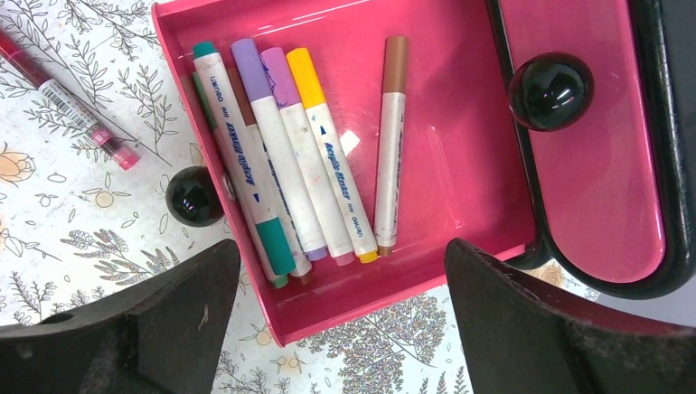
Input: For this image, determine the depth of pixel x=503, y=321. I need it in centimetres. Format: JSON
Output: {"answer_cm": 9.4}
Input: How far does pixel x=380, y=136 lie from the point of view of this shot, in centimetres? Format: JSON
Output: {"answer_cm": 22.1}
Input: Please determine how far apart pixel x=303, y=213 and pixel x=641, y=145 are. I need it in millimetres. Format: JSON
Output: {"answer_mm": 152}
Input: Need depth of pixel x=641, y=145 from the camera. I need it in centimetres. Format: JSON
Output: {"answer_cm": 14.3}
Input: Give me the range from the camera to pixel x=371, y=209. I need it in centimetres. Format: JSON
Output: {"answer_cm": 22.8}
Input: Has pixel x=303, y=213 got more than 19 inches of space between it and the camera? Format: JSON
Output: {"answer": false}
